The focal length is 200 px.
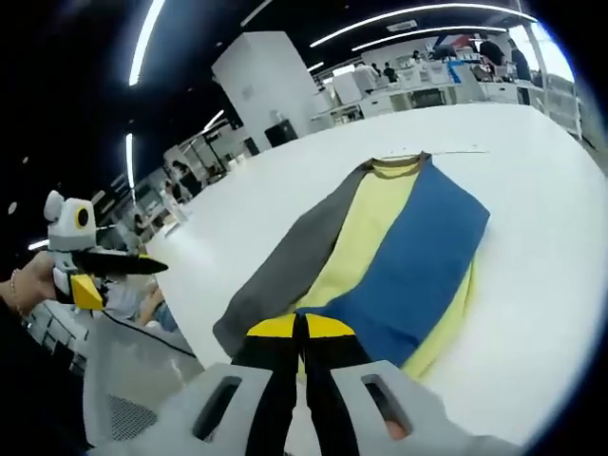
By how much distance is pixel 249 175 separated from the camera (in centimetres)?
105.9

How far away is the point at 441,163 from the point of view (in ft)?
1.082

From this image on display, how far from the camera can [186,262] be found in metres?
0.542

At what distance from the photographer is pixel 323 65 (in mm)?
4126

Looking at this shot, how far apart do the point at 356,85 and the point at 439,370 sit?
260.5cm

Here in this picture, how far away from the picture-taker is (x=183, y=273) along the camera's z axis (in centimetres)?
49.6

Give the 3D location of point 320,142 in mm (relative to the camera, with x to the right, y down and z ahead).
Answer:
(97, -420, 918)

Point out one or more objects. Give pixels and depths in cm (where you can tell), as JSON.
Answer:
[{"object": "blue panel", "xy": [408, 256], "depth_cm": 20.6}, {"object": "grey side panel", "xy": [286, 261], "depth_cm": 29.7}, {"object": "white bench", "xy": [532, 161]}, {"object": "garment", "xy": [380, 256], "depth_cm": 23.2}]

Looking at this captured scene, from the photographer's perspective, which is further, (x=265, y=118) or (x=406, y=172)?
(x=265, y=118)

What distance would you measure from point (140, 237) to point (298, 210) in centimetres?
540.0

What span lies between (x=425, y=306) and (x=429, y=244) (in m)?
0.081

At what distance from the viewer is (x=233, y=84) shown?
2.634 metres

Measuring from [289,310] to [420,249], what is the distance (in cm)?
17.5

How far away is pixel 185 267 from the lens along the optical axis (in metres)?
0.523

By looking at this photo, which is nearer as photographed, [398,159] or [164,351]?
[164,351]

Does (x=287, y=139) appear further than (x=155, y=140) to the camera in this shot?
No

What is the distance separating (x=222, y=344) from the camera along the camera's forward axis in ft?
0.789

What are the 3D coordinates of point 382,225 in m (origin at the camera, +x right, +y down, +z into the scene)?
(0.117, -0.003, 0.273)
